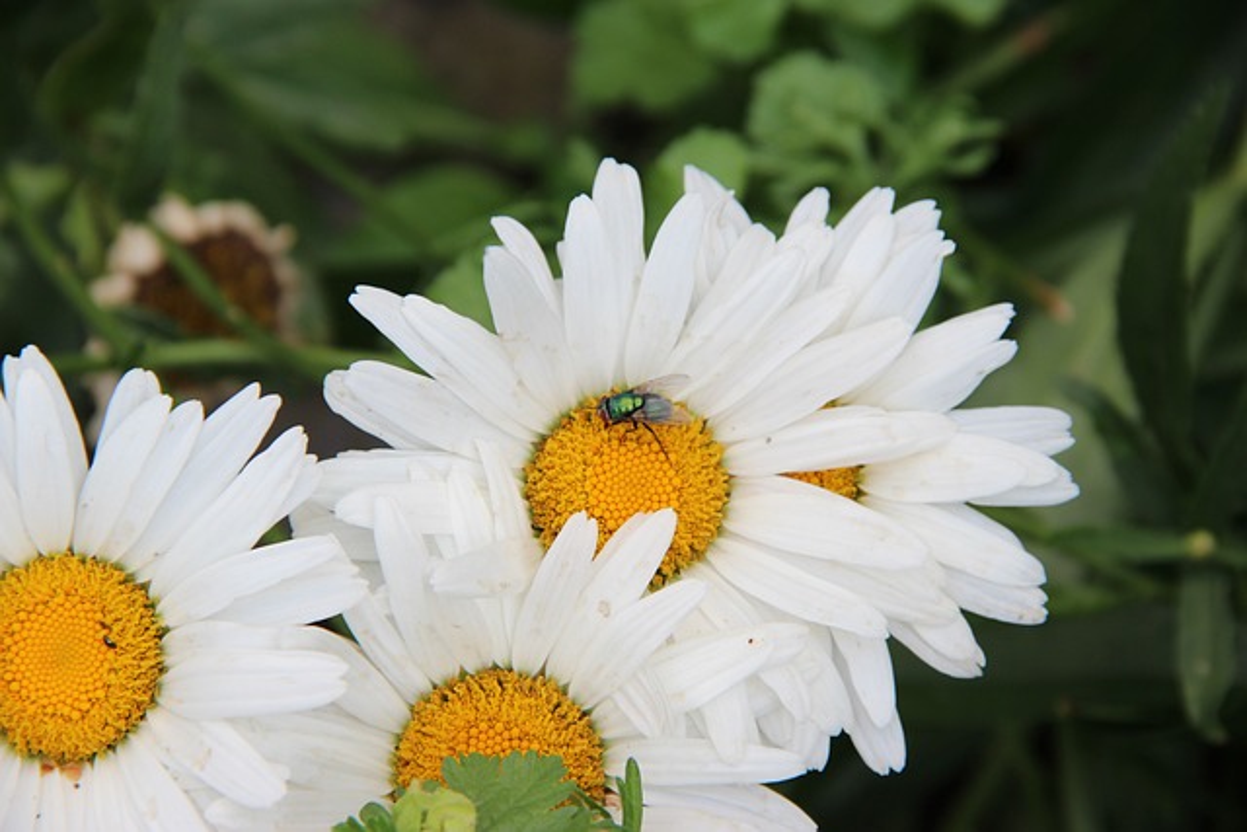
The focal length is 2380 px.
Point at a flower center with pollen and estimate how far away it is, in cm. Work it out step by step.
Pixel: (630, 480)
Edges: (529, 464), (727, 495)
Size in the image = √((727 - 529)² + (495 - 464)²) = 200 px
True size ≈ 2.4 cm
Depth = focal length × true size / size in the image = 2380 × 2.4 / 200 = 28.6 cm
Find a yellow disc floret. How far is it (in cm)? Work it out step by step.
Pixel: (499, 727)
Edges: (408, 723), (597, 733)
Size in the image = √((597 - 408)² + (733 - 723)²) = 189 px
True size ≈ 2.2 cm
Depth = focal length × true size / size in the image = 2380 × 2.2 / 189 = 27.7 cm
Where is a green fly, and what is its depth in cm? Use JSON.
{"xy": [645, 406], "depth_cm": 27.5}
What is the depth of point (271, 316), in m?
0.393
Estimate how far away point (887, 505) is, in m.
0.280
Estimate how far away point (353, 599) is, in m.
0.265
